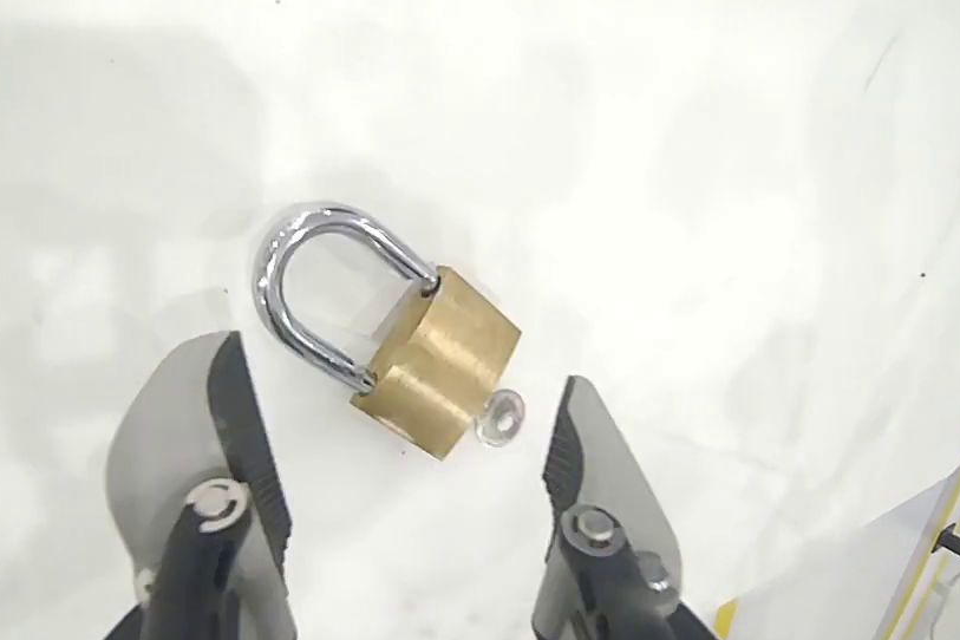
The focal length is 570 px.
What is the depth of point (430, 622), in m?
0.227
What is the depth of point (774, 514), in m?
0.331
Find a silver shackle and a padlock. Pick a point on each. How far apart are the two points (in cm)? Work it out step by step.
Silver shackle: pixel (311, 220), depth ≈ 13.4 cm
Padlock: pixel (442, 358), depth ≈ 14.9 cm
Gap across the image ≈ 4.5 cm
Depth gap = 14.9 - 13.4 = 1.5 cm
Distance = sqrt(gap across the image^2 + depth gap^2) = sqrt(4.5^2 + 1.5^2) = 4.7 cm
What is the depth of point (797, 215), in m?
0.219
